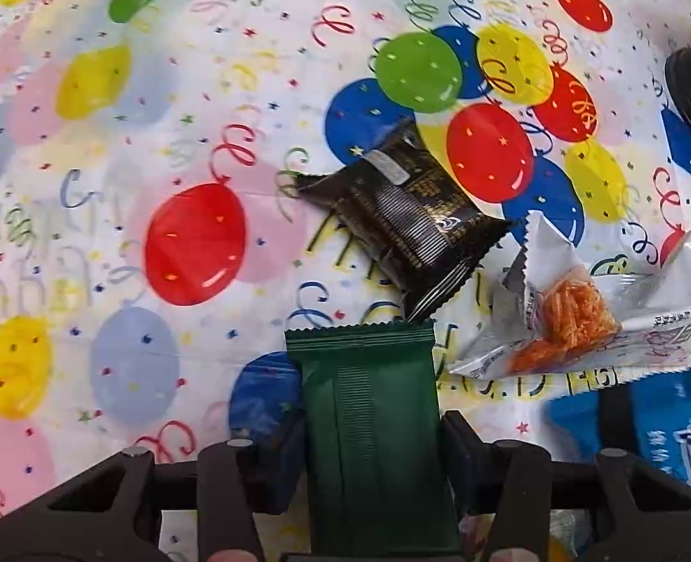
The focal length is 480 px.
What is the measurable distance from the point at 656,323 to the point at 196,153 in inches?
7.48

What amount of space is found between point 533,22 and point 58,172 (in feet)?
0.867

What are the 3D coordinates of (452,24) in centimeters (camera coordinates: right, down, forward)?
(5.5, -13.8, 22.7)

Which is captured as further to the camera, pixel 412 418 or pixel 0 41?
pixel 0 41

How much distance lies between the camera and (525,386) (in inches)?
7.16

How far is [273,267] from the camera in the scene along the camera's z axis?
0.185 meters

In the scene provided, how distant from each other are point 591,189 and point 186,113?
0.635 feet

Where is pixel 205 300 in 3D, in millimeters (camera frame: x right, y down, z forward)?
(-54, 7, 180)

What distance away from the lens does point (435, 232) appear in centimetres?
16.9

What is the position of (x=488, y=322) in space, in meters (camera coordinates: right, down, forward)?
(0.057, 0.016, 0.185)

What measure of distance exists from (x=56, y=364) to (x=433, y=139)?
187 mm

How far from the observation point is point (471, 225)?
0.557 ft

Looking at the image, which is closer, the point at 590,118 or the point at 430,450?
the point at 430,450

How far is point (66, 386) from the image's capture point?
0.166m

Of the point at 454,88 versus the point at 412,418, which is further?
the point at 454,88

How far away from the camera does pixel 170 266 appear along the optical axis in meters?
0.182

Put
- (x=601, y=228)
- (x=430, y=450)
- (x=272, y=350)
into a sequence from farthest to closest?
(x=601, y=228) > (x=272, y=350) > (x=430, y=450)

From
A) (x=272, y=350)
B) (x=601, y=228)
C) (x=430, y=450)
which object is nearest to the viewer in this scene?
(x=430, y=450)

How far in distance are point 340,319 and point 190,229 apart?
0.230 feet

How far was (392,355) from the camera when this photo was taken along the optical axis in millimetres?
157

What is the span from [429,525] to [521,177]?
0.154m

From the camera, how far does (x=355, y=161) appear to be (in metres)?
0.184

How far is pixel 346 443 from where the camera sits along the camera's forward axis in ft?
0.469
